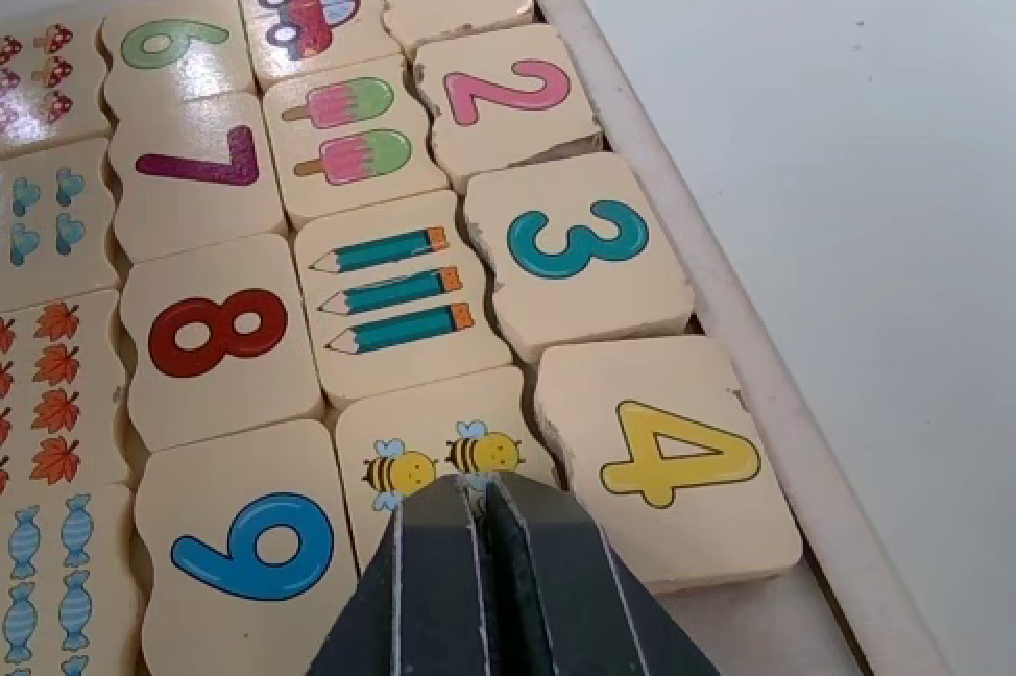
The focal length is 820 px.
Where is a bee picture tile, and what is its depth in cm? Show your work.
Position in the image: (430, 455)
Endpoints: (345, 491), (529, 424)
Apparent size = sqrt((529 - 345)**2 + (491 - 424)**2) = 196 px
True size ~ 2.7 cm
Depth = focal length * true size / apparent size = 820 * 2.7 / 196 = 11.3 cm
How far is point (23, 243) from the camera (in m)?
0.138
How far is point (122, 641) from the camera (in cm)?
10.3
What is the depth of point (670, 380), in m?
0.111
